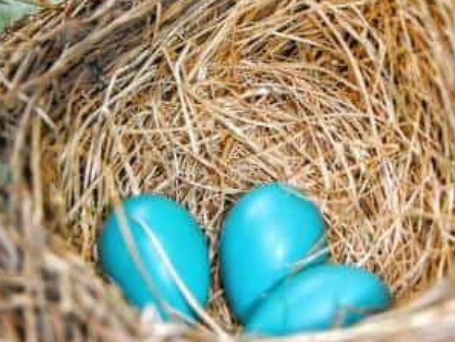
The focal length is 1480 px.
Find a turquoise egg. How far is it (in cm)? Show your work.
Position in the image: (319, 301)
Opposite edges: (248, 319), (385, 284)
Span in pixels = √((385 - 248)² + (319 - 284)²) = 141 px
Physical span ≈ 2.7 cm
Depth = focal length · physical span / span in pixels = 1480 · 2.7 / 141 = 28.3 cm
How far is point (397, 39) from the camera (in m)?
0.311
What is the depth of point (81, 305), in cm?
24.9
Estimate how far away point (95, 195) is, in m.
0.314
